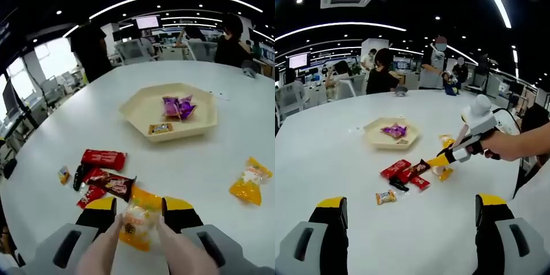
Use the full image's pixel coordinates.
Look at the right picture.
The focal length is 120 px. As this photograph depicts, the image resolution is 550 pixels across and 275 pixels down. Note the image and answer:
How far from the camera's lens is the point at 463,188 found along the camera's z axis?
0.28m

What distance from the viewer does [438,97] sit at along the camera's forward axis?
1.15 m

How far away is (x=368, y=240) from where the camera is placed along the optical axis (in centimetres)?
15.2

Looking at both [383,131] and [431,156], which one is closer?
[431,156]

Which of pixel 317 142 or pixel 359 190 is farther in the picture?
pixel 317 142

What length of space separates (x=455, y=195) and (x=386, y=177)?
17.6 centimetres

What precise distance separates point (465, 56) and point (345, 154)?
21.137 ft

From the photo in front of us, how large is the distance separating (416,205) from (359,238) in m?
0.14

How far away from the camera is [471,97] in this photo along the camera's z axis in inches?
60.87

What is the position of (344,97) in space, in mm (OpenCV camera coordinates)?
(-645, -391, 986)

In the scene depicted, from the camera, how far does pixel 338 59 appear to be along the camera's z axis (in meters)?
4.21

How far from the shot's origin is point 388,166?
32.3 cm

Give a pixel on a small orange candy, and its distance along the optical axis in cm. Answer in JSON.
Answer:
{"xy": [385, 197], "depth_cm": 23.5}

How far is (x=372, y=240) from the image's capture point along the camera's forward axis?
6.03 inches

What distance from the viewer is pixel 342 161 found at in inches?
12.44

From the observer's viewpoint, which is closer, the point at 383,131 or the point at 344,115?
the point at 383,131

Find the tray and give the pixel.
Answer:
(373, 137)

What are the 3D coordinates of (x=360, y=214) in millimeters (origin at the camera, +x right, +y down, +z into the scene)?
(-106, 158, 196)

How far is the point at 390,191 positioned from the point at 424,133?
0.980 ft
